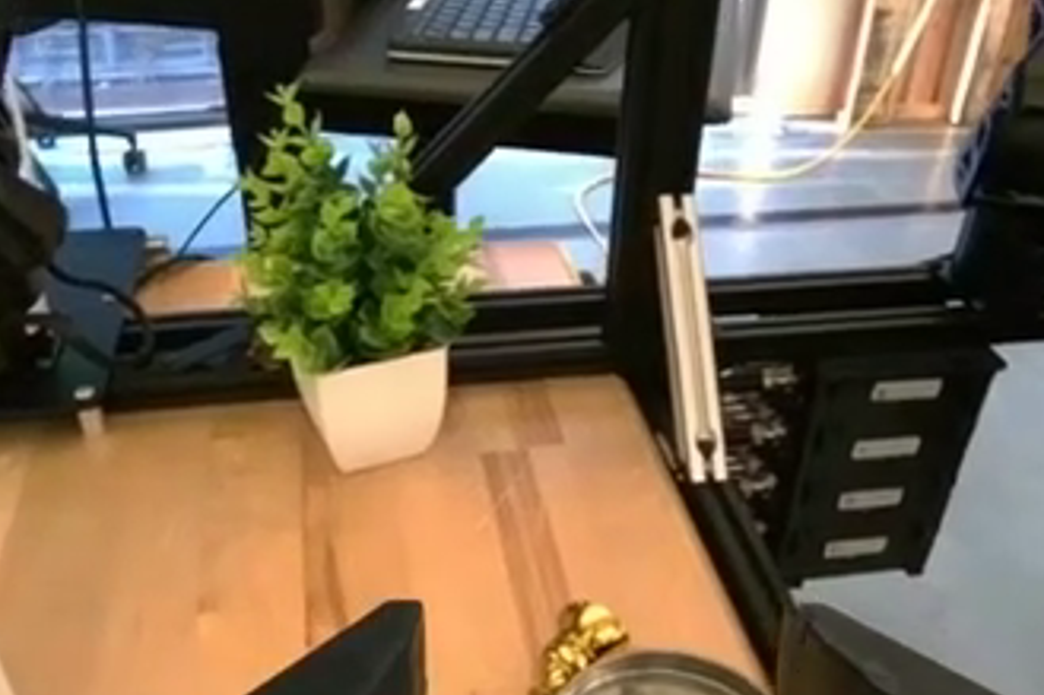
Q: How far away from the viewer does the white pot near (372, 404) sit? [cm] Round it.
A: about 51 centimetres
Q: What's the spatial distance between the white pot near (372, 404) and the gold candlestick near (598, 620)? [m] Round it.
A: about 0.16 metres
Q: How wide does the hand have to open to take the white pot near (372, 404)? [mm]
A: about 67 millimetres
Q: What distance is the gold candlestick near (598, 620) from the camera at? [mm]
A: about 423 millimetres
